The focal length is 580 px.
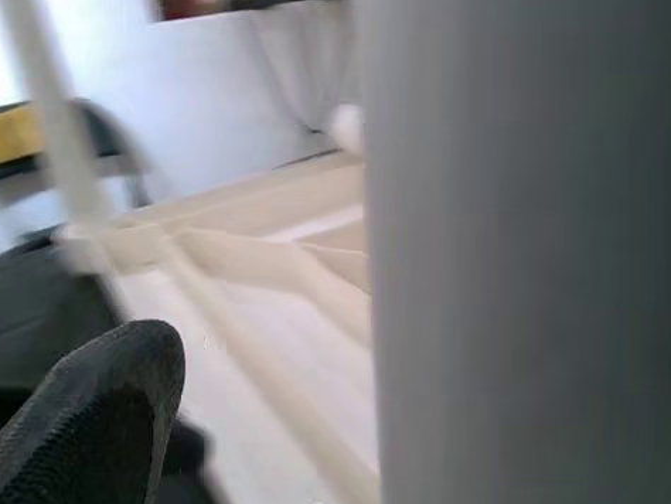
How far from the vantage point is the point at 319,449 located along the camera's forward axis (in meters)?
0.227

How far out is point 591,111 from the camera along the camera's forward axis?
2.92 inches

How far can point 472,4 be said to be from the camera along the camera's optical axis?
3.36 inches

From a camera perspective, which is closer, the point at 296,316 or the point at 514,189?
the point at 514,189

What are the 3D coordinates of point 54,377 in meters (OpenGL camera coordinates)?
(-0.036, -0.016, -0.072)

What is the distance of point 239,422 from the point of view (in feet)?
0.809

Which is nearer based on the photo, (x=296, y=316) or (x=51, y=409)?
(x=51, y=409)

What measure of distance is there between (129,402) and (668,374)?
0.068 m

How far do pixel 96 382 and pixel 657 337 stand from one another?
69 mm

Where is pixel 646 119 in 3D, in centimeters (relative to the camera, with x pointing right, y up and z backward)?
(3.7, 1.6, -6.9)

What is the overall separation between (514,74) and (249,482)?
0.613ft

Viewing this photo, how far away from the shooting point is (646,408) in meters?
0.071

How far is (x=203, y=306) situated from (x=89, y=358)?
276 mm

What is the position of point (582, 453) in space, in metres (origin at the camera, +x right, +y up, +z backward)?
(0.034, -0.028, -0.078)

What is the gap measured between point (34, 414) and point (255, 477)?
6.68 inches

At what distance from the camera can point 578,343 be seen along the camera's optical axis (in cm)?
7.7

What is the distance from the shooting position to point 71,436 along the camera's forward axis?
0.062m

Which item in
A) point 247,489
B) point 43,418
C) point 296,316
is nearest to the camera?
point 43,418

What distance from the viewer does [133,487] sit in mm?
73

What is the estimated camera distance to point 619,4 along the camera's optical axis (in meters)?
0.071

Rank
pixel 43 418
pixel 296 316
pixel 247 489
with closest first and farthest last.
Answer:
pixel 43 418
pixel 247 489
pixel 296 316

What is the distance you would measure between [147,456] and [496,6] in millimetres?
80

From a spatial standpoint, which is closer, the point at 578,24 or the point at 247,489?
the point at 578,24
